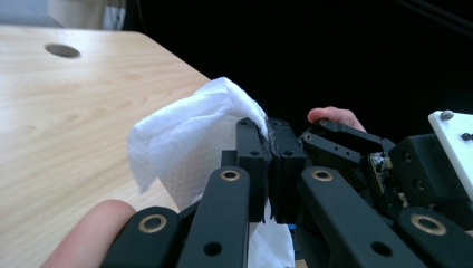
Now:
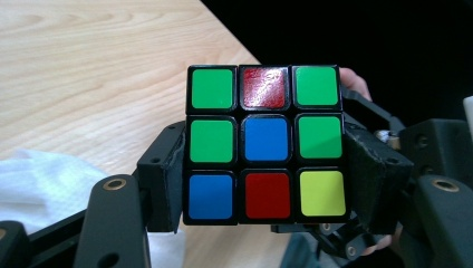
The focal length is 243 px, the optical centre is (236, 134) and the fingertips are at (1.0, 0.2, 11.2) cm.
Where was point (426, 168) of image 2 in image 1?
[417, 180]
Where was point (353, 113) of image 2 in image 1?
[343, 142]
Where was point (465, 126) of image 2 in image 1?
[436, 139]
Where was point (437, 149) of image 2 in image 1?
[420, 162]
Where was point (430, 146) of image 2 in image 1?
[414, 161]
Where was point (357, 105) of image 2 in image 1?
[347, 135]
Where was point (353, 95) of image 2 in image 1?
[340, 128]
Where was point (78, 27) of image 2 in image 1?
[104, 116]
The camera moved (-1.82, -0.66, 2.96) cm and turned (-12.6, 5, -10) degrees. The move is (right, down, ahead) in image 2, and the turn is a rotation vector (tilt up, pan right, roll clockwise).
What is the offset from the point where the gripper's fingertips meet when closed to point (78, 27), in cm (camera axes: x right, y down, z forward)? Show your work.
Same point in image 1: (104, 116)
Lens distortion: small
Without the rotation = (104, 116) rotated by (12.6, -5, 10) degrees = (78, 30)
Disparity in y = 30 - 27 = 3 px, too small to triangulate
Estimated depth ~ 26.7 cm
Right of the camera ~ -17.5 cm
Down from the camera ~ -11.9 cm
From the fingertips = (right, down, depth) - fingertips = (-17.5, -11.9, 26.7) - (1.0, 0.2, 11.2) = (-18.5, -12.1, 15.5) cm
Between the fingers? no
